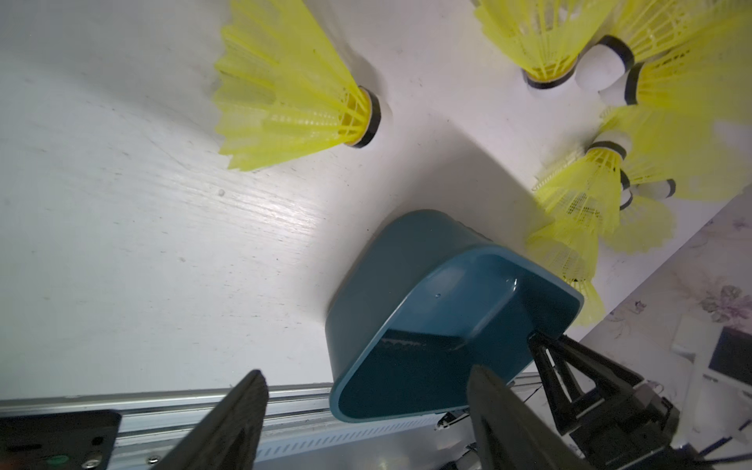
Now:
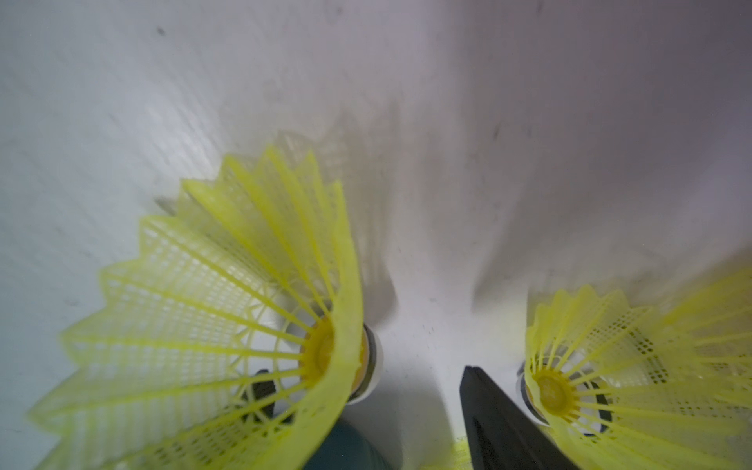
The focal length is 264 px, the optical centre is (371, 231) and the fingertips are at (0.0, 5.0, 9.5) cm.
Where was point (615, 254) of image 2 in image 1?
out of view
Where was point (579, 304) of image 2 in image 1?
out of view
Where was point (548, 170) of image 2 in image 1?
out of view
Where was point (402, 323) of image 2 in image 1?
[395, 89]
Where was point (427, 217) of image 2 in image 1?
out of view
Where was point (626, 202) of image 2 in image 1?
out of view
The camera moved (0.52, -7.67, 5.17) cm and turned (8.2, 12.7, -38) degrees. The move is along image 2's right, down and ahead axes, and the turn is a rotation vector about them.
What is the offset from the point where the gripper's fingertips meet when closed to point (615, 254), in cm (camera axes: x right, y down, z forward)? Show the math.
Match in image 1: out of view, so can't triangulate
Estimated depth: about 10.3 cm
Right of the camera = (x - centre x) * depth / focal length = (615 - 371) * 10.3 / 264 = 9.5 cm
Down from the camera = (y - centre y) * depth / focal length = (254 - 231) * 10.3 / 264 = 0.9 cm
Offset = (right, down, depth) - fingertips = (9.5, 0.9, 10.3) - (0.0, 5.0, 9.5) = (9.5, -4.1, 0.8) cm
If I closed now, would that point be between the fingertips? no
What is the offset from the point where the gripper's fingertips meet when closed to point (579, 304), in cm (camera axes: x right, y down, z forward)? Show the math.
Match in image 1: out of view, so can't triangulate
Estimated depth: about 11.7 cm
Right of the camera: about 9.2 cm
Down from the camera: about 3.0 cm
Offset = (right, down, depth) - fingertips = (9.2, 3.0, 11.7) - (0.0, 5.0, 9.5) = (9.2, -2.0, 2.2) cm
If I closed now, would that point be between the fingertips? no
